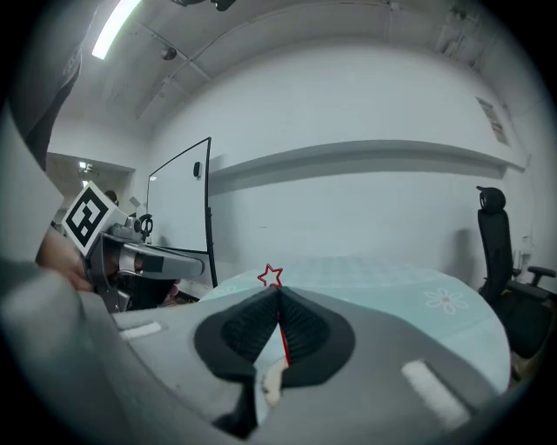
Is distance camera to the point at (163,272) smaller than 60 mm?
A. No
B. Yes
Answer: A
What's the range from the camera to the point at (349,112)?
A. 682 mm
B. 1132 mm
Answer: A
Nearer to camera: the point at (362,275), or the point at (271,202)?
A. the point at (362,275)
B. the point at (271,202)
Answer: A
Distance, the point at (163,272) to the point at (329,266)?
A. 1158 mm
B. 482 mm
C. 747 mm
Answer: C
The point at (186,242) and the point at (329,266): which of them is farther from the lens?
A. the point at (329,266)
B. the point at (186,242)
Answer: B
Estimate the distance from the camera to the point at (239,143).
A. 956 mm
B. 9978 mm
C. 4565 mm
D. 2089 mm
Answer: A
